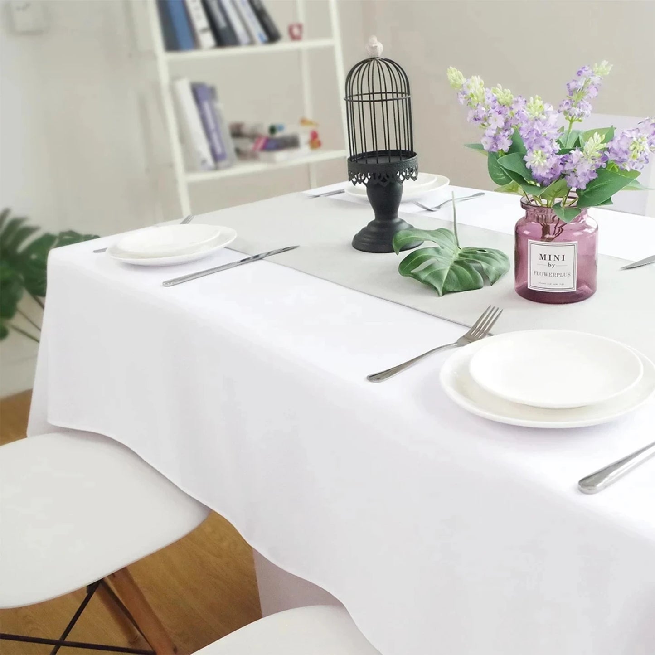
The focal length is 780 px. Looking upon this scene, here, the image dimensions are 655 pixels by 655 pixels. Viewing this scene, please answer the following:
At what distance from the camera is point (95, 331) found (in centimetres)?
130

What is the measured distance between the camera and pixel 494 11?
2785 millimetres

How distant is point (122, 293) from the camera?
4.01 ft

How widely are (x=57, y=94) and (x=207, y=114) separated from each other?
486mm

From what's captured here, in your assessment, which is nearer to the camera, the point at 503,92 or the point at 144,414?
the point at 503,92

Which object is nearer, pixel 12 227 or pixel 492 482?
pixel 492 482

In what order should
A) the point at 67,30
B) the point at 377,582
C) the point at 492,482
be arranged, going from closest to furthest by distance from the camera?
the point at 492,482 < the point at 377,582 < the point at 67,30

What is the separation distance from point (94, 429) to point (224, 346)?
0.43m

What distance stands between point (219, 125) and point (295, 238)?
1.34 m

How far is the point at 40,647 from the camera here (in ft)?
5.09

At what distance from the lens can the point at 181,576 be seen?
1.74 m

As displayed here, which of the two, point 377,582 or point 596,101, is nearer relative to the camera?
point 377,582

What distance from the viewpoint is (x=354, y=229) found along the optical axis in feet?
4.72

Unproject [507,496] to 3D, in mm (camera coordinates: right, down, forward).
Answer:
(154, 144, 667)

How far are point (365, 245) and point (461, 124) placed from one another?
1904 mm

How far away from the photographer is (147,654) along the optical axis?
1.29 meters

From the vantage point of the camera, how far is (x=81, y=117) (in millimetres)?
2586

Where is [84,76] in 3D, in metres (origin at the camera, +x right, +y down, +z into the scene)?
(-0.80, -0.82, 2.55)

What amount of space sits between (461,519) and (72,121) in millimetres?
2265

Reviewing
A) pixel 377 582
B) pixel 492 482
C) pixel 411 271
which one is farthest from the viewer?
pixel 411 271

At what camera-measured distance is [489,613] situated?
69 cm

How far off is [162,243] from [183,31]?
129 centimetres

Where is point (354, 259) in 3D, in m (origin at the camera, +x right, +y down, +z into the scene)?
(0.04, -0.11, 1.26)
